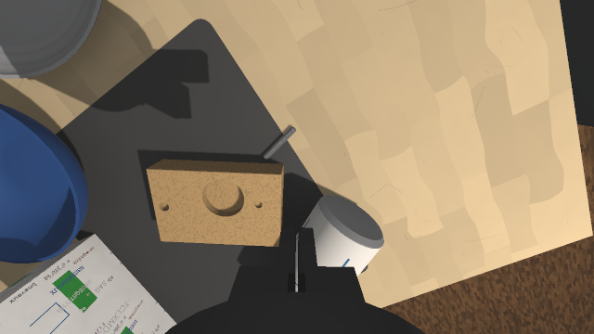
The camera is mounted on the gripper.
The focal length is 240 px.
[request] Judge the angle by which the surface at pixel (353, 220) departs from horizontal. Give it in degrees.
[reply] 90
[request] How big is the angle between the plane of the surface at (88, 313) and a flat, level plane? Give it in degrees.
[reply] 90
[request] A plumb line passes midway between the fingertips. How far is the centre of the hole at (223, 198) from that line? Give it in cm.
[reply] 8
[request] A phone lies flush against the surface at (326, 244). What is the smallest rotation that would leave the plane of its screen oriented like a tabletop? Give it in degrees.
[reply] 34
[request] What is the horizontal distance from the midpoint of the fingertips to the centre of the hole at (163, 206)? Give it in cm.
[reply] 13
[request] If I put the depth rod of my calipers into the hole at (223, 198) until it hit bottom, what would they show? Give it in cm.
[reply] 1
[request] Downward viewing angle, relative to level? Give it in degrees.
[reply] 70
